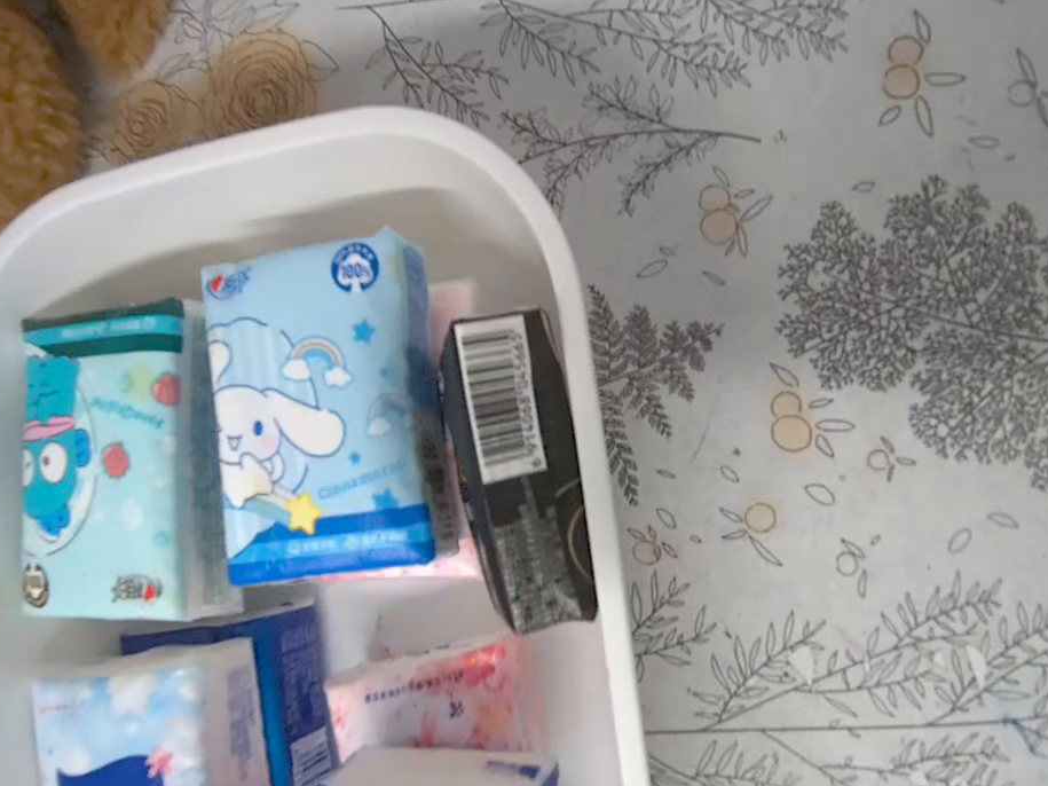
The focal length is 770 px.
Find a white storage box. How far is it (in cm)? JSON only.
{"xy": [338, 177], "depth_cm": 18.5}
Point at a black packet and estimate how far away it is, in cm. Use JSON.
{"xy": [506, 406], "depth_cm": 16.1}
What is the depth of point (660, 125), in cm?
22.6
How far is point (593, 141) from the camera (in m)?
0.229
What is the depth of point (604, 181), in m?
0.229
